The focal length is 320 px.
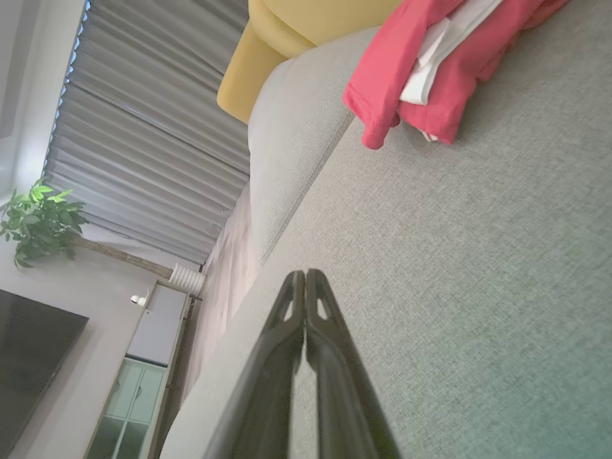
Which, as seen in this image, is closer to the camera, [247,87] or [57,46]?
[247,87]

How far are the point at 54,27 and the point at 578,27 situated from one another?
401.1 centimetres

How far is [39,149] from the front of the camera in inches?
128.92

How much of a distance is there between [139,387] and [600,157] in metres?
2.591

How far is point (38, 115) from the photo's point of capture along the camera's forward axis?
313.5 cm

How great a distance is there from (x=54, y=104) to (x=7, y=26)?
76.2 cm

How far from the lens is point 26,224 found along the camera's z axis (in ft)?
8.782

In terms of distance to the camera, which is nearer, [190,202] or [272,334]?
[272,334]

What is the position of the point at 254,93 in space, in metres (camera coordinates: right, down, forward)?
(-0.420, -1.101, 2.631)

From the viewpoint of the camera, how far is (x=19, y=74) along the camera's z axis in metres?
2.849

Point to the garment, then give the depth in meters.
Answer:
(430,70), 0.189 meters

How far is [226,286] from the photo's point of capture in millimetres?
2446

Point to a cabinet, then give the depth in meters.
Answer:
[148,376], 2.186 meters

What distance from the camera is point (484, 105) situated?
196 mm

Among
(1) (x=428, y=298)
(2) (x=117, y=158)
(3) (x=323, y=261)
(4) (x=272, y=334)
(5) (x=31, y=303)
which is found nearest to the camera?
(4) (x=272, y=334)

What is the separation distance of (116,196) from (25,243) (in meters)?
1.115

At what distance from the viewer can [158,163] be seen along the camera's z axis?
3.607m

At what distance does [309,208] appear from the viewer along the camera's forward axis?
1.255 ft

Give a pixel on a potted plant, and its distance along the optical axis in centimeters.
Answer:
[39,223], 275.5 centimeters

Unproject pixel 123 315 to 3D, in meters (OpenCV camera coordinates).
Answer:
(-1.677, 0.787, 2.796)
